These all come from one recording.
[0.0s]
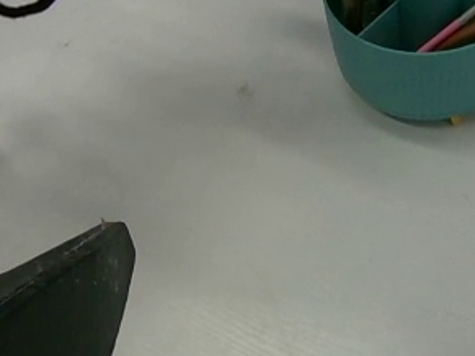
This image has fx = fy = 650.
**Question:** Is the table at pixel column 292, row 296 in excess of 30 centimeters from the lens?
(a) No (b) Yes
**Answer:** b

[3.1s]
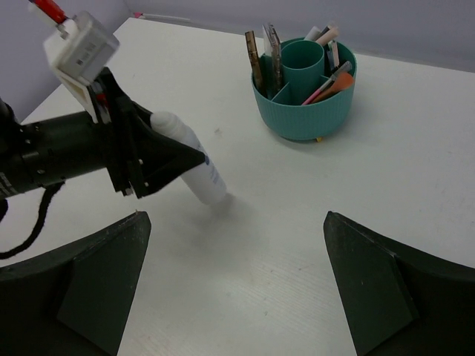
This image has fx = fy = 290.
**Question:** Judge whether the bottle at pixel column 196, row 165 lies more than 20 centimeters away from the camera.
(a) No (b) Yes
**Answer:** b

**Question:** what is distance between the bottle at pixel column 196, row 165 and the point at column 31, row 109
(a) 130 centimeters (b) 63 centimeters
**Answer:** b

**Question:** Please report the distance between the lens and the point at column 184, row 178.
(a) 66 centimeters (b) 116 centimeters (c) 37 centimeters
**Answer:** c

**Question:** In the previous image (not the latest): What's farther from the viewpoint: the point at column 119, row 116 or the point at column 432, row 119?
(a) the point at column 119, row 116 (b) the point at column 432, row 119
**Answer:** a

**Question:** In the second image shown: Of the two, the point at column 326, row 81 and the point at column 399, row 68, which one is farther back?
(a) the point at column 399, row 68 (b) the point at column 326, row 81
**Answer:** a

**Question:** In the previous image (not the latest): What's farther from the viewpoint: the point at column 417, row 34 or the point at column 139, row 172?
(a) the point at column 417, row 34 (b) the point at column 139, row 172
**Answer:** b

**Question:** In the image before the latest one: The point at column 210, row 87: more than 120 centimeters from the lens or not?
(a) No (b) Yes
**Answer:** a

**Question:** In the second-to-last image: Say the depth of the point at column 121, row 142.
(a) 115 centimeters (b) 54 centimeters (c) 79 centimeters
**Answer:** b

